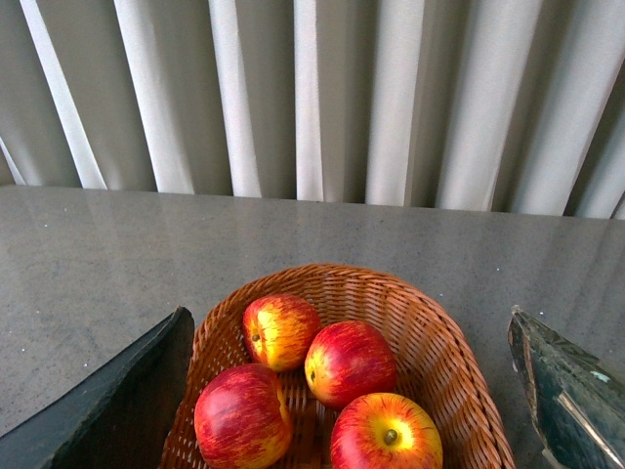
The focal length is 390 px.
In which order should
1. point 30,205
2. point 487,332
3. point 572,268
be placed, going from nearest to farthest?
point 487,332 < point 572,268 < point 30,205

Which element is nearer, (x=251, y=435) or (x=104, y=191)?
(x=251, y=435)

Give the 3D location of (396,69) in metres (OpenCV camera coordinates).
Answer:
(0.124, -0.247, 0.562)

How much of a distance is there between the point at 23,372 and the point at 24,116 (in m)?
0.539

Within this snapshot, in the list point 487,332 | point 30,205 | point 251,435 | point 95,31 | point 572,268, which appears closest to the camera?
point 251,435

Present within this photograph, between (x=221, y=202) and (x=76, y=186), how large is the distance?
0.344 metres

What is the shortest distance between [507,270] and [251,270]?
0.352 metres

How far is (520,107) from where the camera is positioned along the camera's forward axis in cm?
58.6

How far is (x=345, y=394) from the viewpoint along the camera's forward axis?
285mm

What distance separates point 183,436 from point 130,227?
0.451 meters

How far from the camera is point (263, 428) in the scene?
250mm

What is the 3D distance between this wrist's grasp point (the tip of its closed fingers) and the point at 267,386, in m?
0.186

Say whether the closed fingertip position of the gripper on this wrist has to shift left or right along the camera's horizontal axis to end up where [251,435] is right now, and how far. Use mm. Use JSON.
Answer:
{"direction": "left", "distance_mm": 47}

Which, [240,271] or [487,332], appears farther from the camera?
[240,271]

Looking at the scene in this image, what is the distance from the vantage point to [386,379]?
0.294 metres

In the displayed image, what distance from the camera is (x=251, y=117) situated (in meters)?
0.636

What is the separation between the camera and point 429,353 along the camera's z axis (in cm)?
34.7

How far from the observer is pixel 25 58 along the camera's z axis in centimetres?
66.4

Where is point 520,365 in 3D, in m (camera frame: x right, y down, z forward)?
(0.050, 0.030, 0.093)

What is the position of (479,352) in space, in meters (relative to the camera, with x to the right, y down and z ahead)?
(0.178, 0.118, 0.410)

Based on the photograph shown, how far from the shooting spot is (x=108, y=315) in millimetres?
464

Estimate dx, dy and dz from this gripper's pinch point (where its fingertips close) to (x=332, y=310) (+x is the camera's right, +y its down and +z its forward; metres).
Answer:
(0.014, 0.054, 0.319)

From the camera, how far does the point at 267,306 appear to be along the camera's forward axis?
0.340m

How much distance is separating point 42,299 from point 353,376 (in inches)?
16.77

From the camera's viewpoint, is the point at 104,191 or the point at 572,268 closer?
the point at 572,268

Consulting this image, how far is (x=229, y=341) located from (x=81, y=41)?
1.837 feet

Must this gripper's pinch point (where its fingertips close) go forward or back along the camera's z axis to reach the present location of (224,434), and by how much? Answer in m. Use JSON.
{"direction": "forward", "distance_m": 0.142}
